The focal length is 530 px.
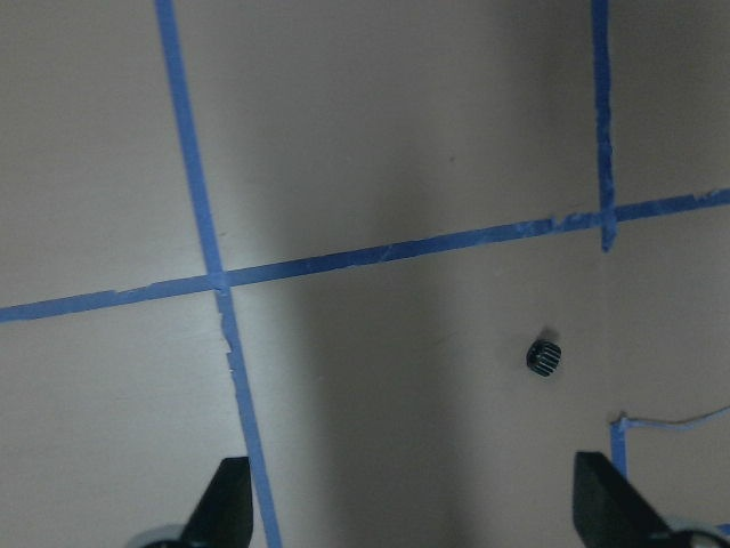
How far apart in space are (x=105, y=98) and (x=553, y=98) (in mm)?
260

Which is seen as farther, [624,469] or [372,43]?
[624,469]

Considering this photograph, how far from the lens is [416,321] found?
0.34 metres

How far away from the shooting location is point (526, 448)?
1.175ft

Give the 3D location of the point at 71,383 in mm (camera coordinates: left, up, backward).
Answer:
(190, -70, -335)

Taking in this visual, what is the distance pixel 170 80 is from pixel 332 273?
145mm

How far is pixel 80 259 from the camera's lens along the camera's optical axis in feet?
1.05

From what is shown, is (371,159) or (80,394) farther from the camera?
(80,394)

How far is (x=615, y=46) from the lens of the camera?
0.31 meters

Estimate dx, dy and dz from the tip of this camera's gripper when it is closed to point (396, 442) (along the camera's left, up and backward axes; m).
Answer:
(-0.006, -0.055, -0.193)

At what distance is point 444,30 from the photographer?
0.30m

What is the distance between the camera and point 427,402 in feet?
1.14

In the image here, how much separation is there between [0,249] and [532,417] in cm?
35.1

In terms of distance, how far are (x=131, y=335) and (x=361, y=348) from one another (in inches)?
5.66

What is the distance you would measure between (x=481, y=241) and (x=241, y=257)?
0.15 meters

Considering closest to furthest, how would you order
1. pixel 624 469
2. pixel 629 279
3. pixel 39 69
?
pixel 39 69 < pixel 629 279 < pixel 624 469

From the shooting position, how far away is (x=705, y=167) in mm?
324

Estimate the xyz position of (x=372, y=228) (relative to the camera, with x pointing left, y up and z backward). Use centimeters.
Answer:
(-0.1, 2.7, -32.3)

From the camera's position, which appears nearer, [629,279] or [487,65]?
[487,65]

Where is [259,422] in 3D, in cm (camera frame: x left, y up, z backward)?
(7.2, -9.8, -34.6)

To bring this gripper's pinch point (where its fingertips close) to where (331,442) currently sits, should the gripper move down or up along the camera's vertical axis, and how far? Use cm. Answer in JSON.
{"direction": "down", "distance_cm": 5.4}

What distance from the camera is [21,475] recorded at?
13.63 inches

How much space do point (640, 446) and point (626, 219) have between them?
15.8cm

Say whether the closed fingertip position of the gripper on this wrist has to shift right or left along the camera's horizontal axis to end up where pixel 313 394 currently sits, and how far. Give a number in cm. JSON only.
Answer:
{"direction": "left", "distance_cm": 4.9}

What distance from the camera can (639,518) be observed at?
112 millimetres

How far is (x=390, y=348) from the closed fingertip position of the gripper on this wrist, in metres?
0.18

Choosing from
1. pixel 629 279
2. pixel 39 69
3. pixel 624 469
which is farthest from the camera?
pixel 624 469
